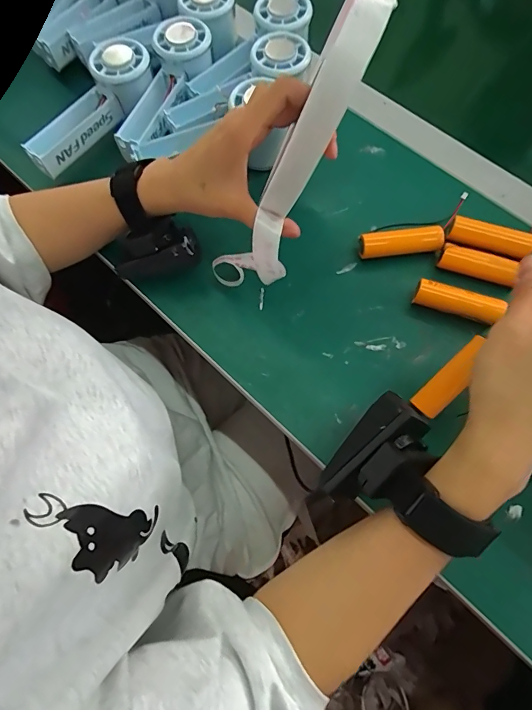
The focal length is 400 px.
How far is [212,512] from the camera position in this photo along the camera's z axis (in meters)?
0.427

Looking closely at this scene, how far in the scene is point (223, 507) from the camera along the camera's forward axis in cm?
44.7

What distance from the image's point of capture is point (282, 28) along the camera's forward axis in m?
0.385

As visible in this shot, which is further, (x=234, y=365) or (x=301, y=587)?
(x=234, y=365)

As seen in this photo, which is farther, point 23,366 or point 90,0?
point 90,0

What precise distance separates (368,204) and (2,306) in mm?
319

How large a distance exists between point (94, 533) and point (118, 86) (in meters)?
0.397

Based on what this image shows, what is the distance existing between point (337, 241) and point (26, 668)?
35.7 cm

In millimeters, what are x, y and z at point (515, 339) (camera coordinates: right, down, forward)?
(127, -8, 204)

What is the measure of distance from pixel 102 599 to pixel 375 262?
1.061 feet

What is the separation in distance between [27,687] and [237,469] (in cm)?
33.3

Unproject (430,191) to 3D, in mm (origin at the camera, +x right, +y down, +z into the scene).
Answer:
(158, -157, 385)

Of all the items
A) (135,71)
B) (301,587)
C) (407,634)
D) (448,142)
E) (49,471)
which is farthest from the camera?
(407,634)

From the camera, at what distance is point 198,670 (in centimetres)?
19.4

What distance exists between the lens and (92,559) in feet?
0.610

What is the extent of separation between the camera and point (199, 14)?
0.400m

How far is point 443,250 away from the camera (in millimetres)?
353

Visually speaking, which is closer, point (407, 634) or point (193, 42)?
point (193, 42)

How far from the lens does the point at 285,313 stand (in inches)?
14.02

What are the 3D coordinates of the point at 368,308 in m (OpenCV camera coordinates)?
(0.091, -0.041, 0.354)

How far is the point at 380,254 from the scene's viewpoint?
1.193 feet

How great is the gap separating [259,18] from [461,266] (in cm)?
31.5

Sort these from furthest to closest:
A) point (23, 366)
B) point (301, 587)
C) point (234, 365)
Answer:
point (234, 365)
point (301, 587)
point (23, 366)
